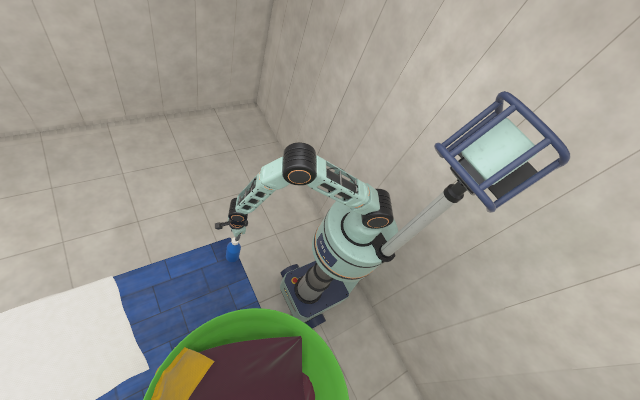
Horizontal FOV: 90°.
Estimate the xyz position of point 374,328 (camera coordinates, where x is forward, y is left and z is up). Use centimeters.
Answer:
(242.3, -41.5, -97.8)

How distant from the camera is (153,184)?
2.511 meters

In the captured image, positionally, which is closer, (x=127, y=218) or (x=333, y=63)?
(x=333, y=63)

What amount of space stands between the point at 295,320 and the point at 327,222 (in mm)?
424

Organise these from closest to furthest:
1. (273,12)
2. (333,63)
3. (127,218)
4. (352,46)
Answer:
1. (352,46)
2. (333,63)
3. (127,218)
4. (273,12)

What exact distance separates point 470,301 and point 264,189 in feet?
4.179

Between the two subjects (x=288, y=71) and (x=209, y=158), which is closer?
(x=288, y=71)

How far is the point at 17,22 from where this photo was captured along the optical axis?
6.073 feet

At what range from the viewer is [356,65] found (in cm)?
189.8

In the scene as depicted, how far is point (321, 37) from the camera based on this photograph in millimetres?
2107

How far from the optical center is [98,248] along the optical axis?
215.4 centimetres

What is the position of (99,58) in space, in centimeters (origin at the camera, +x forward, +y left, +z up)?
(222.9, 154.4, 99.1)

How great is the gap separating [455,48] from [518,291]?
3.608ft

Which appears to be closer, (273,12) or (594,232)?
(594,232)

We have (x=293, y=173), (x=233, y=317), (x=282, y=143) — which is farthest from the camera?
(x=282, y=143)

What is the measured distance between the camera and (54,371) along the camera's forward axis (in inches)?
47.44

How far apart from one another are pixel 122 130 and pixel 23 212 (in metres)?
0.924

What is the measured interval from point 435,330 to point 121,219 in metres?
2.269

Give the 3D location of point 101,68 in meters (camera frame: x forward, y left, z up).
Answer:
(2.292, 1.573, 0.947)

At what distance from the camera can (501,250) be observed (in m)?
1.434

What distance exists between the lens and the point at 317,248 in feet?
4.896

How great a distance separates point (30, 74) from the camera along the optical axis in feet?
6.911

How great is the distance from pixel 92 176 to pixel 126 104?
661 millimetres
